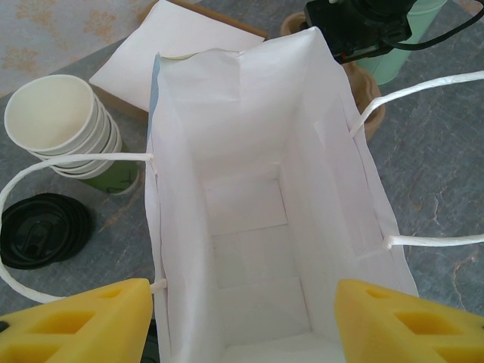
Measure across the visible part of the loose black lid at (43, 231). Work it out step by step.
Physical size ≈ 9.0 cm
Endpoints: (32, 196), (54, 263)
Size in the image = √((54 − 32)² + (263 − 196)²) = 71 px
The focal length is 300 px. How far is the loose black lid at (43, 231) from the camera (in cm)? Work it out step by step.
Distance from the camera = focal length × physical size ÷ size in the image = 300 × 9.0 ÷ 71 = 38.0 cm
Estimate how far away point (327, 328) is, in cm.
30.6
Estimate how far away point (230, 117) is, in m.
0.258
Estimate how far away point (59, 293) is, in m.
0.393
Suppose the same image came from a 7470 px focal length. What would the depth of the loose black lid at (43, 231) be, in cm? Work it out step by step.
Distance from the camera = focal length × physical size ÷ size in the image = 7470 × 9.0 ÷ 71 = 946.9 cm
